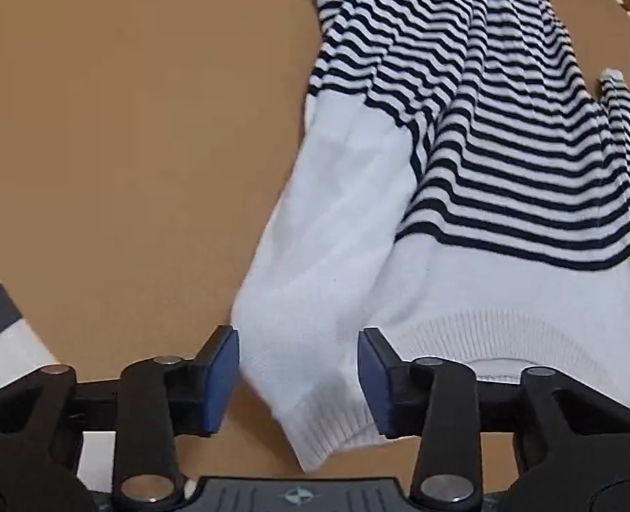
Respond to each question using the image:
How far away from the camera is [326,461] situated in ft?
0.693

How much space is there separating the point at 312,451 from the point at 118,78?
21.4cm

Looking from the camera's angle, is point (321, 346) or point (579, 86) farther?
point (579, 86)

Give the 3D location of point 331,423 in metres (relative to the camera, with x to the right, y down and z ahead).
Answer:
(0.007, 0.073, 0.213)

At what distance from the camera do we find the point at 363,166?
10.61 inches

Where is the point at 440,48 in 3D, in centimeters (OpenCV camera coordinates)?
(8.7, -14.1, 32.3)

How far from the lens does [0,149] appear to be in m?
0.211

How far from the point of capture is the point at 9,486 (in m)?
0.055

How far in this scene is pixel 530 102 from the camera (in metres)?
0.370

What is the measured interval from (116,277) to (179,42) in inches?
5.97

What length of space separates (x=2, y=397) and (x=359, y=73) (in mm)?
268

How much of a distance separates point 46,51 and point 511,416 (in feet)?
0.925

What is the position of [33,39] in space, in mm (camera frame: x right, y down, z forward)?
(-162, -121, 242)

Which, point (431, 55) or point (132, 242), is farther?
point (431, 55)

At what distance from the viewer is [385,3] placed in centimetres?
32.4

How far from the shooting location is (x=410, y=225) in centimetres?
27.5

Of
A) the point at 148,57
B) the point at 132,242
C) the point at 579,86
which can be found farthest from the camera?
the point at 579,86

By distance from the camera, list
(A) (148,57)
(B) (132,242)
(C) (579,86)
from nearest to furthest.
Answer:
(B) (132,242), (A) (148,57), (C) (579,86)

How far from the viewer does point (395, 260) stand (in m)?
0.265

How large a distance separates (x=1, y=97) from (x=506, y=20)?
0.391 meters

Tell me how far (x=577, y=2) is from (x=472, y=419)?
2.230 feet

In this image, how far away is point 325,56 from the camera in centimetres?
29.5
